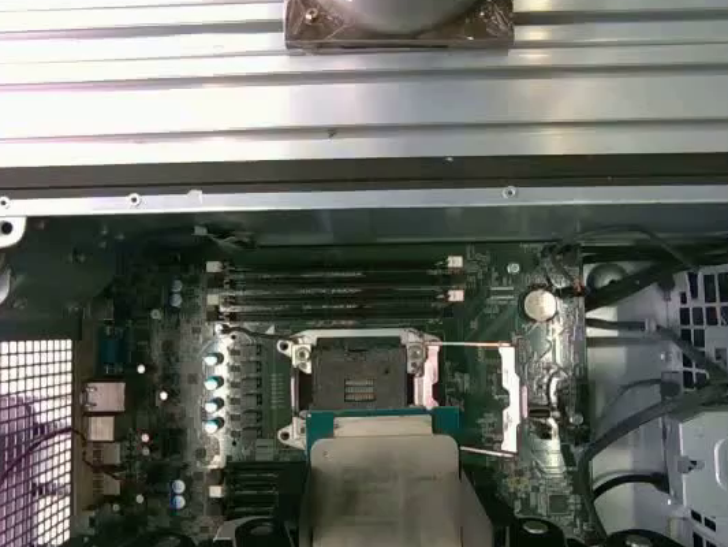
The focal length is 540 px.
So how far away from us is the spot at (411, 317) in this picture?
341 millimeters
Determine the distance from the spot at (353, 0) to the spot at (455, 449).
305 millimeters
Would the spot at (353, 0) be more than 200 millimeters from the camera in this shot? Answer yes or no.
yes
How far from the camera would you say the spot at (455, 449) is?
159 millimeters
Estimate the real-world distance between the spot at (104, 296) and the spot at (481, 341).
232 millimeters
